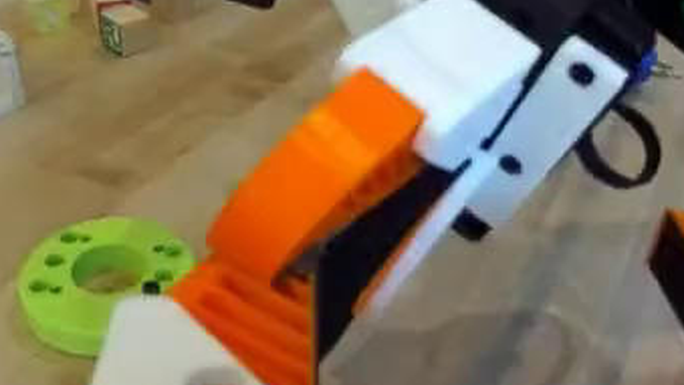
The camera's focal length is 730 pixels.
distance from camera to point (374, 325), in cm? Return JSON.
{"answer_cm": 38.5}

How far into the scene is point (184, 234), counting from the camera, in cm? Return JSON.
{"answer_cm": 42.9}

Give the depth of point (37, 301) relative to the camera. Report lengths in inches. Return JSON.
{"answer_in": 13.8}

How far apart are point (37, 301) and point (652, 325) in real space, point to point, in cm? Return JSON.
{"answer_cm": 32.4}

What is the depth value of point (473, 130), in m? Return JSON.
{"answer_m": 0.185}

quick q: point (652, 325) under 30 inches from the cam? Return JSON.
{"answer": true}

